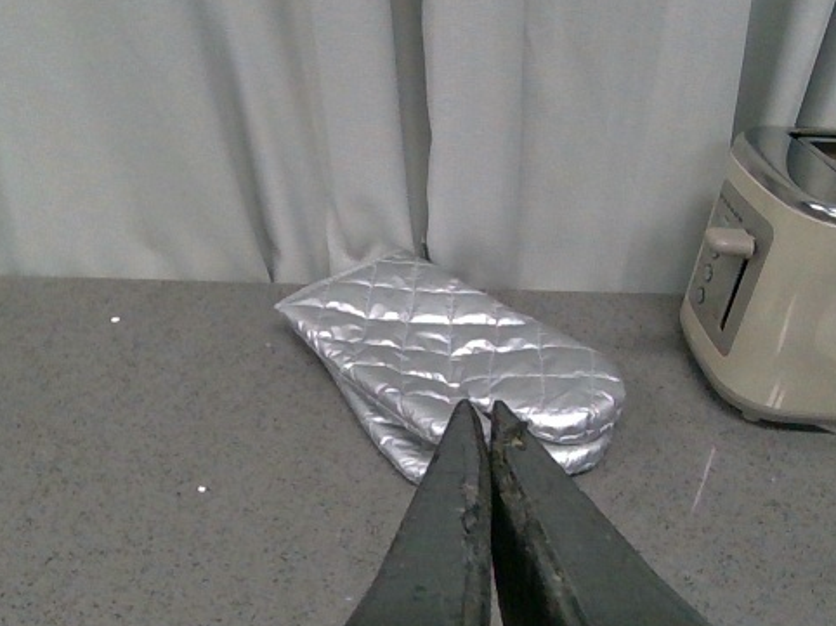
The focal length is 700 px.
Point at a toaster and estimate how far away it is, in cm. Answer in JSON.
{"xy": [819, 314], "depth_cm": 46.1}
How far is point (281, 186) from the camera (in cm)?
63.7
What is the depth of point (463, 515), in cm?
7.4
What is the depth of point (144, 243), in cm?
66.4
